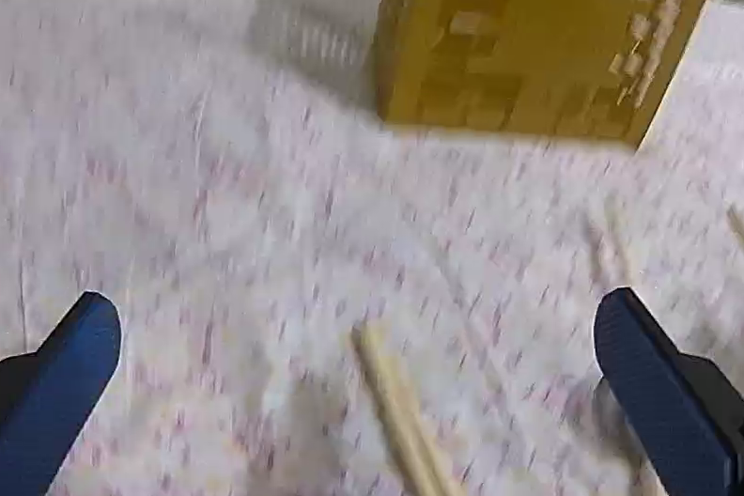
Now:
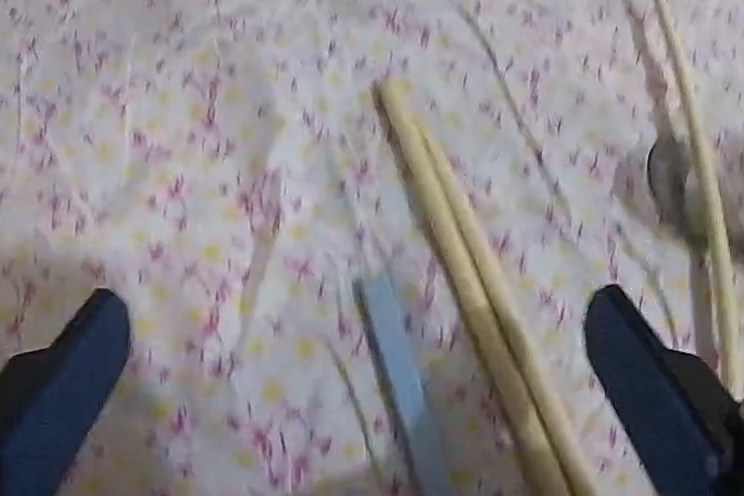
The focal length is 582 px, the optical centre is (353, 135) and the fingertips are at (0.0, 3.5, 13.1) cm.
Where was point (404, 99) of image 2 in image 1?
[380, 343]
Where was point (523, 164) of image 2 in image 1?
[484, 401]
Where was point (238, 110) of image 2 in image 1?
[232, 351]
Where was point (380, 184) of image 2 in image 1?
[358, 422]
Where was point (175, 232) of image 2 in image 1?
[180, 465]
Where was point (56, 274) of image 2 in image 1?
out of view
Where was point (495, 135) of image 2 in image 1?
[460, 374]
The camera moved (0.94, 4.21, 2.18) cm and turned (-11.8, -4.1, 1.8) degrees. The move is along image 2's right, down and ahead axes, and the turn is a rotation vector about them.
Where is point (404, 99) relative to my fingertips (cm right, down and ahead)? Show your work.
Same point in image 1: (380, 343)
Lens distortion: too large to triangulate
Depth by eye ≈ 18.1 cm
Right of the camera = (x − centre x) × depth / focal length = (404 − 353) × 18.1 / 582 = 1.6 cm
Down from the camera = (y − centre y) × depth / focal length = (99 − 135) × 18.1 / 582 = -1.1 cm
Offset = (right, down, depth) − fingertips = (1.6, -1.1, 18.1) − (0.0, 3.5, 13.1) = (1.6, -4.6, 5.0) cm
Between the fingers? no
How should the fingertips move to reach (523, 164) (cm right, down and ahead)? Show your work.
Same point in image 1: (484, 401)
Lens distortion: too large to triangulate
Depth by eye ≈ 16.9 cm
Right of the camera ≈ 5.1 cm
Down from the camera ≈ 0.9 cm
Offset = (right, down, depth) − fingertips = (5.1, 0.9, 16.9) − (0.0, 3.5, 13.1) = (5.1, -2.6, 3.8) cm
Between the fingers? no
